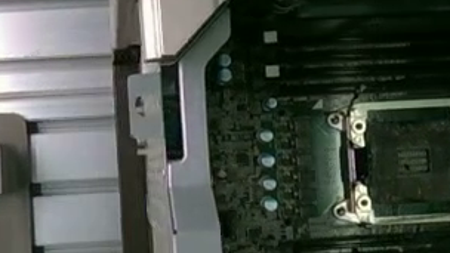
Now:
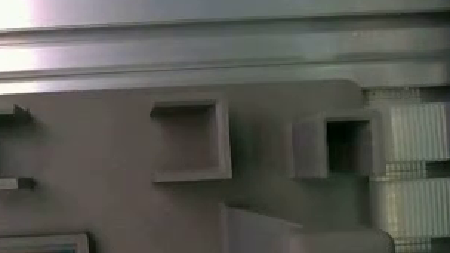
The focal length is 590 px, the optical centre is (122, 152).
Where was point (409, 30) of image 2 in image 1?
[70, 72]
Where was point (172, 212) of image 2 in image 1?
out of view
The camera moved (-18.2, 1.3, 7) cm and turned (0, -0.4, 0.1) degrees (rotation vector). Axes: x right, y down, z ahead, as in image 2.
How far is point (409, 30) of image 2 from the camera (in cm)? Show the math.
In image 1: (70, 72)
Lens distortion: small
Without the rotation = (70, 72) rotated by (0, 0.4, -0.1) degrees = (74, 72)
Parallax in x = 74 - 409 = -335 px
Pixels from centre = 74 - 122 = -48 px
Depth = (focal length · move right - pixels from centre · move ahead) / parallax = (590 · (-18.2) - (-48) · 7) / (-335) = (-10738 - (-336)) / (-335) = -10402 / (-335) = 31.1 cm
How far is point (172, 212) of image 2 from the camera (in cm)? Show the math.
In image 1: out of view, so can't triangulate
Depth by eye ≈ 29.6 cm
